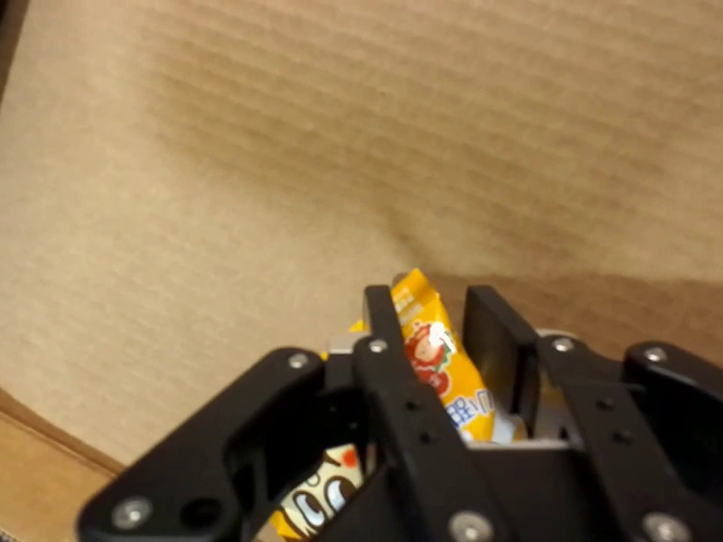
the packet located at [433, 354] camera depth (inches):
6.1
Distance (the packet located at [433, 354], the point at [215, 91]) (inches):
4.5
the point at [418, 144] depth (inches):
6.9
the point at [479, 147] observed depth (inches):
6.7
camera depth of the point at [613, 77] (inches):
6.4
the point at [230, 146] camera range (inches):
7.3
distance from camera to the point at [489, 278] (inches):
6.9
